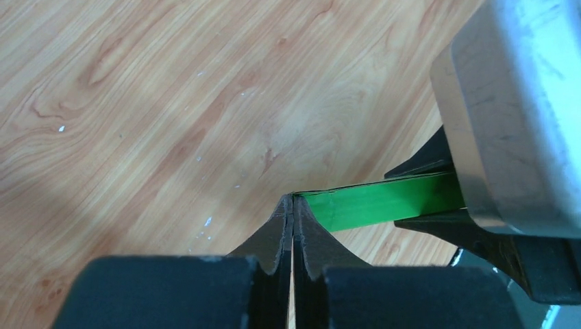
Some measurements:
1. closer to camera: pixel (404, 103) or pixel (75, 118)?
The closer one is pixel (75, 118).
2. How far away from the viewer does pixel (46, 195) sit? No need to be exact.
9 inches, roughly.
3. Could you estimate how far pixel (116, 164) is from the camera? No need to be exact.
Its depth is about 9 inches.
